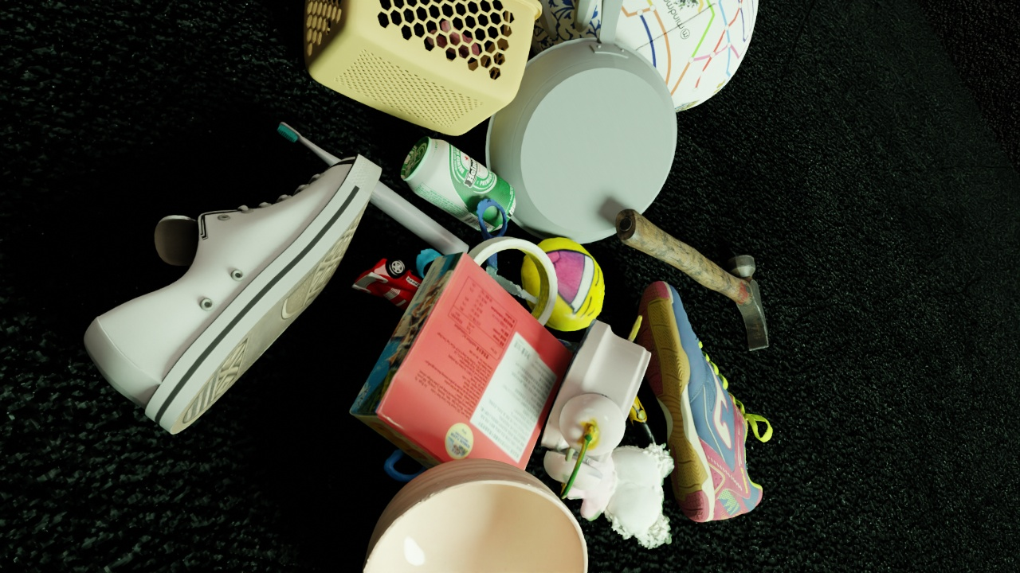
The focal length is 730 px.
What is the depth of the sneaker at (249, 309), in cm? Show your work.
Edges: (363, 157), (131, 401)
Physical span across the line of sight ~ 22.7 cm
Span in pixels = sqrt((363 - 131)**2 + (401 - 157)**2) = 337 px
Depth = focal length * physical span / span in pixels = 730 * 22.7 / 337 = 49.2 cm
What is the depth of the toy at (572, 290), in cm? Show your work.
Edges: (564, 237), (564, 332)
Physical span across the line of sight ~ 9.1 cm
Span in pixels = 332 - 237 = 95 px
Depth = focal length * physical span / span in pixels = 730 * 9.1 / 95 = 69.9 cm
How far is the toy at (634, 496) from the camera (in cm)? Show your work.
Edges: (652, 442), (649, 549)
Physical span across the line of sight ~ 9.6 cm
Span in pixels = sqrt((652 - 649)**2 + (549 - 442)**2) = 107 px
Depth = focal length * physical span / span in pixels = 730 * 9.6 / 107 = 65.5 cm
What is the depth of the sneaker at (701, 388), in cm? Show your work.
Edges: (661, 280), (720, 520)
Physical span across the line of sight ~ 25.2 cm
Span in pixels = sqrt((720 - 661)**2 + (520 - 280)**2) = 247 px
Depth = focal length * physical span / span in pixels = 730 * 25.2 / 247 = 74.5 cm
